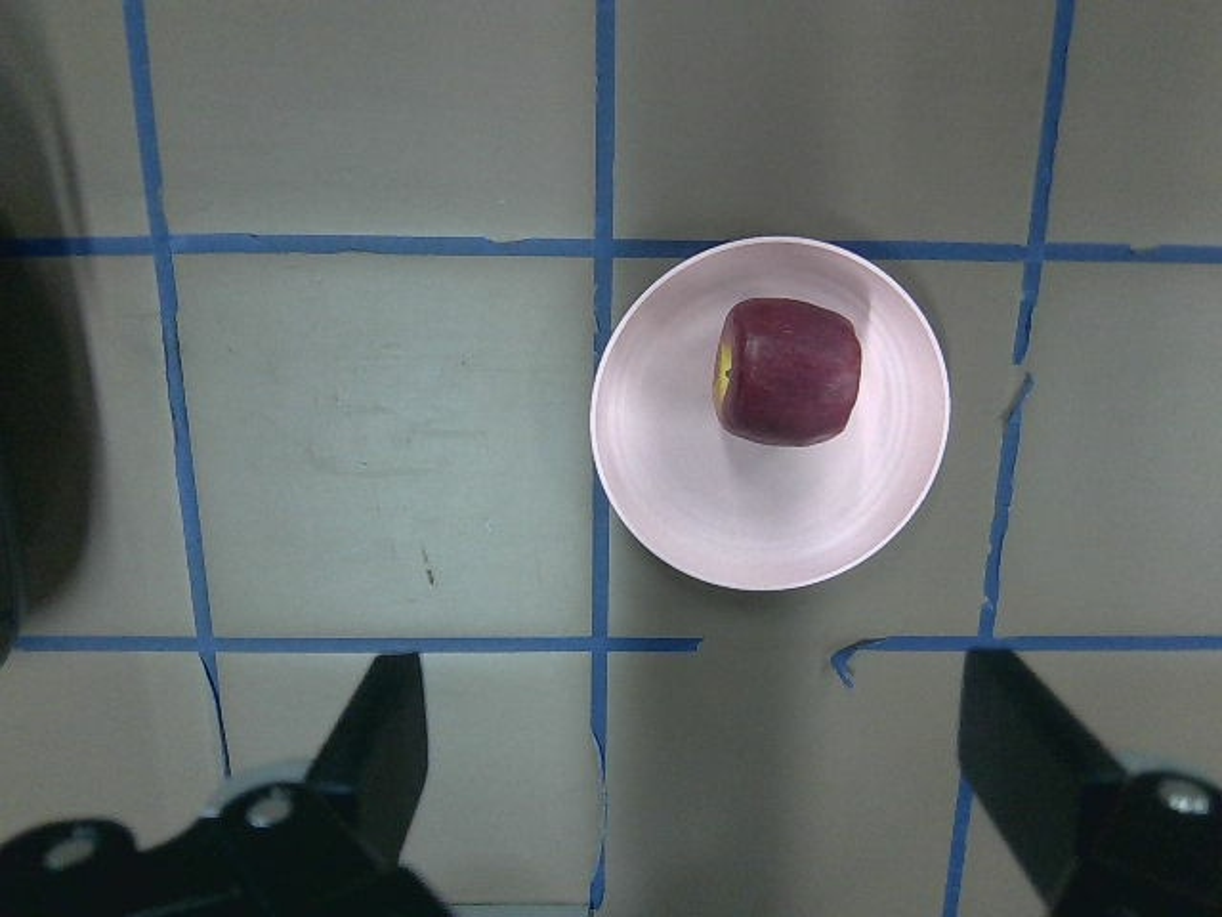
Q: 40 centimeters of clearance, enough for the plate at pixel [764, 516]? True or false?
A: true
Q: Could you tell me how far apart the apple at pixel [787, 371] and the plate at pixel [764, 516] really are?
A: ~12.4 centimeters
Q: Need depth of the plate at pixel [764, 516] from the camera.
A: ~52.7 centimeters
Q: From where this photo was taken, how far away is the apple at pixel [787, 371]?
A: ~43.0 centimeters
